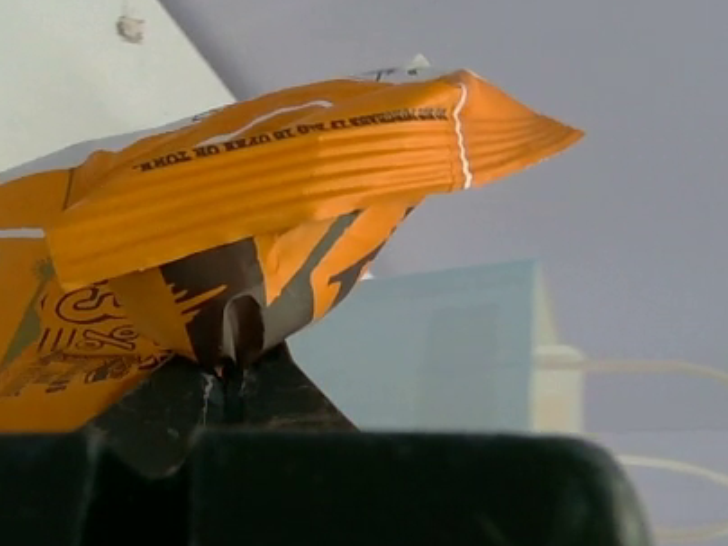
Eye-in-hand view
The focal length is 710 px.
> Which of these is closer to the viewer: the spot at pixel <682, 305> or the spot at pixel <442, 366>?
Should be the spot at pixel <442, 366>.
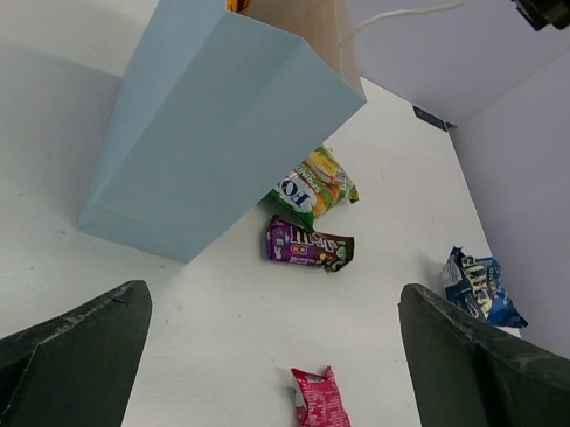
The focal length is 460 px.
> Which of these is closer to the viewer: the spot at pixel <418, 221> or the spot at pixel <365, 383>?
Should be the spot at pixel <365, 383>.
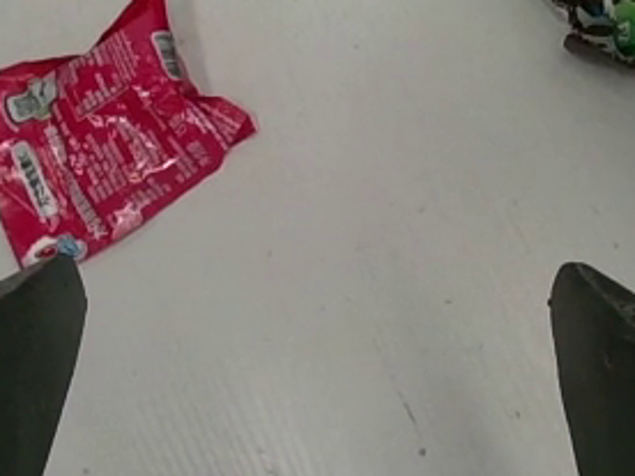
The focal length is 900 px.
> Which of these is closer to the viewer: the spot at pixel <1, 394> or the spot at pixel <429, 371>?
Should be the spot at pixel <1, 394>.
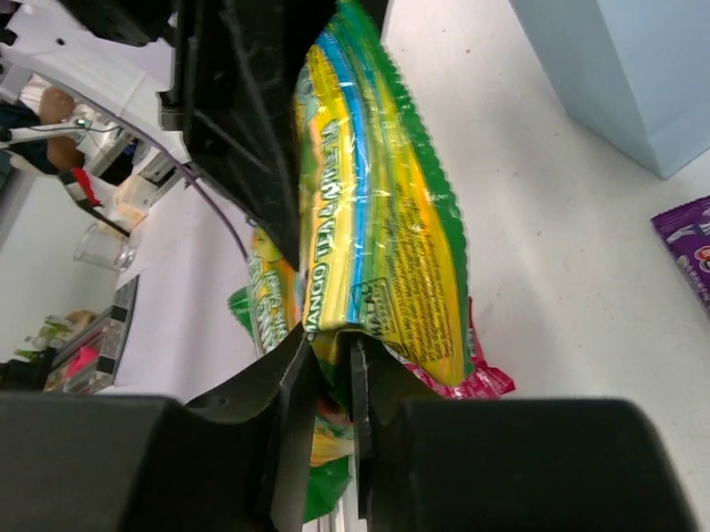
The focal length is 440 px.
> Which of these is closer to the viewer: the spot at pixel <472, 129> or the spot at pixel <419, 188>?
Should be the spot at pixel <419, 188>.
